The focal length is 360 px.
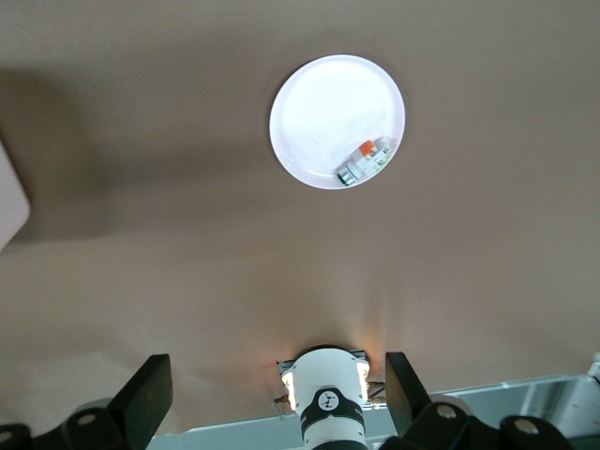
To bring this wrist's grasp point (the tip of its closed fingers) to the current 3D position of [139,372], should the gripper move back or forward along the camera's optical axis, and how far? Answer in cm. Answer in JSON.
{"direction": "back", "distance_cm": 3.3}

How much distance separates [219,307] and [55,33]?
0.475 m

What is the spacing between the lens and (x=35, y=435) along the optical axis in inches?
33.57

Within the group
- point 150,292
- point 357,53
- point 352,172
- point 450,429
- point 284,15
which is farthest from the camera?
point 150,292

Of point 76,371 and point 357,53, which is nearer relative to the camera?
point 357,53

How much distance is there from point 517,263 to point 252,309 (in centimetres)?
50.2

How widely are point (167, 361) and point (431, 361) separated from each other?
78.2 cm

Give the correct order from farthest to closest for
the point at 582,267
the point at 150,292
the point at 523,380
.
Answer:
the point at 523,380
the point at 582,267
the point at 150,292

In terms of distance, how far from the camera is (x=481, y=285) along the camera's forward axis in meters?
0.695

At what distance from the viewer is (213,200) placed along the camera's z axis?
559mm

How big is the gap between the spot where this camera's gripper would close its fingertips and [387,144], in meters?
0.406

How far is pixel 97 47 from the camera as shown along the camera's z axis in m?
0.438

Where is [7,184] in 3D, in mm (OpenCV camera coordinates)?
(-397, -57, 485)

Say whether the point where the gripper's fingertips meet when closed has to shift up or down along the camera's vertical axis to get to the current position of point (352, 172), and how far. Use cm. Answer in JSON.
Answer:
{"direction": "up", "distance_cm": 13.6}

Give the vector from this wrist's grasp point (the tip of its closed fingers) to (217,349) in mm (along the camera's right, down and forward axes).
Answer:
(-163, 191, 574)

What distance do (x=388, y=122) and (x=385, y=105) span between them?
24 millimetres

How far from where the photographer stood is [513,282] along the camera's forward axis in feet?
2.289

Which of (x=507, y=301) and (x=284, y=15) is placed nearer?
(x=284, y=15)

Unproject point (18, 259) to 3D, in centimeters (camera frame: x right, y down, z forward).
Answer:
(-46.6, 5.4, 59.0)

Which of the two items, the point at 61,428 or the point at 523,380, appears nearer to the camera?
the point at 61,428

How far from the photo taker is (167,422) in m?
0.864

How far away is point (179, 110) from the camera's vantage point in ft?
1.590

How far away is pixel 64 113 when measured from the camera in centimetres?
47.6

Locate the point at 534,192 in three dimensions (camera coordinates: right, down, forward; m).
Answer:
(0.383, -0.056, 0.592)

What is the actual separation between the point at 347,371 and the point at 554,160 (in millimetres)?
524

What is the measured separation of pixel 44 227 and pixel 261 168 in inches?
13.94

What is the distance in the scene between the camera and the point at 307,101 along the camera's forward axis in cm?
48.9
